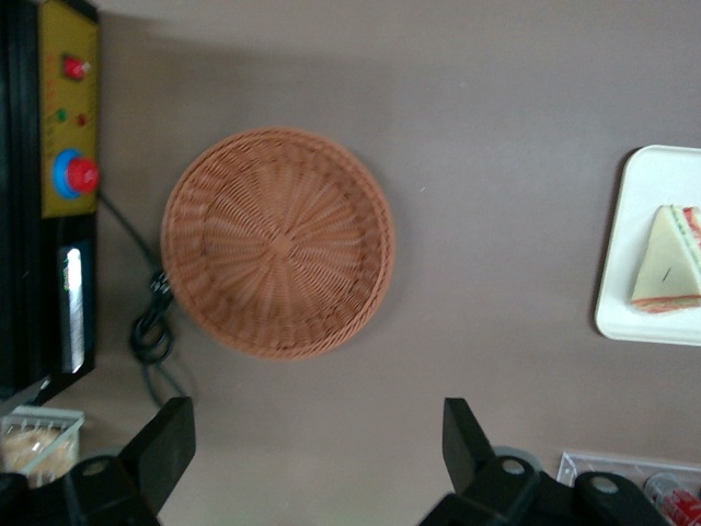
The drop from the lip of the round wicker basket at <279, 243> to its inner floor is 44 mm.
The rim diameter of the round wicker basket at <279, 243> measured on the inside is 274 mm.
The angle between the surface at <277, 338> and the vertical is 40 degrees.
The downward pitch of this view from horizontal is 80 degrees.
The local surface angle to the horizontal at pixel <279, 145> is 58 degrees.
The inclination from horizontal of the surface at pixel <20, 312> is 63 degrees.
